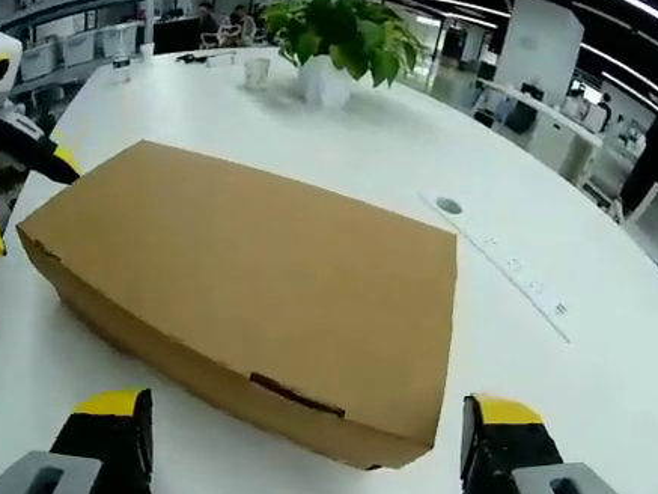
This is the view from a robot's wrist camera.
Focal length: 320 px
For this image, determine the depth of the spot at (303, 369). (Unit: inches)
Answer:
4.9 in.
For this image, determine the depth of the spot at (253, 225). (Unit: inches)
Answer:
7.5 in.
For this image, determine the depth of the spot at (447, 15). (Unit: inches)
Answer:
180.7 in.
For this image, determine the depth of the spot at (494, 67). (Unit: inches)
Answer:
169.7 in.
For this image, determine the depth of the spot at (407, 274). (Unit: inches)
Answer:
7.1 in.
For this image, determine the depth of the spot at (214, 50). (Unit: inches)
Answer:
53.1 in.
